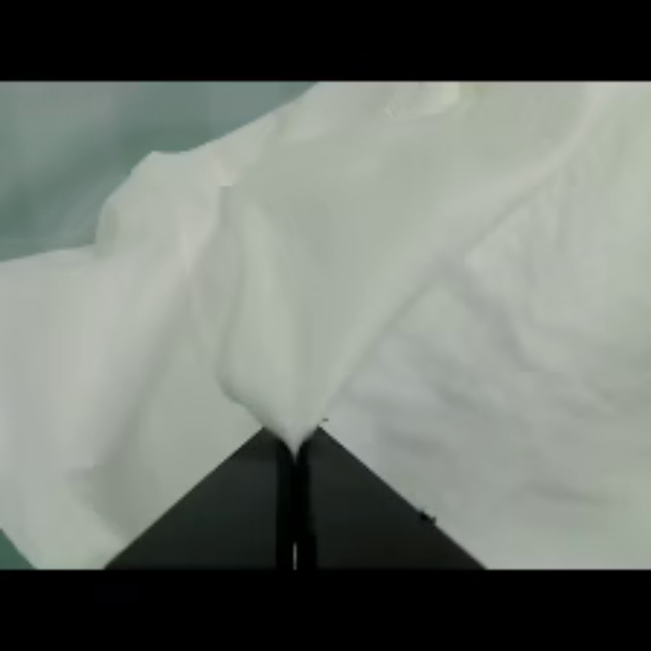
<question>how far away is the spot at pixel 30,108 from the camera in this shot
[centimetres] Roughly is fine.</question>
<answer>It's roughly 27 centimetres from the lens.</answer>
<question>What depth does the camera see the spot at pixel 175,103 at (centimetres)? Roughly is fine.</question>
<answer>29 centimetres from the camera.</answer>
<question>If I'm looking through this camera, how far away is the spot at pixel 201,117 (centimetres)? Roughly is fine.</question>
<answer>It's roughly 30 centimetres from the lens.</answer>
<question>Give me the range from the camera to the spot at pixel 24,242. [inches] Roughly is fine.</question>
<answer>Depth: 11 inches.</answer>
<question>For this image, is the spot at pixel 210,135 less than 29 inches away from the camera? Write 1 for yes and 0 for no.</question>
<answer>1</answer>
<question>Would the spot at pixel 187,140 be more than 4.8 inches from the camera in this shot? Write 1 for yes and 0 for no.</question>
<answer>1</answer>
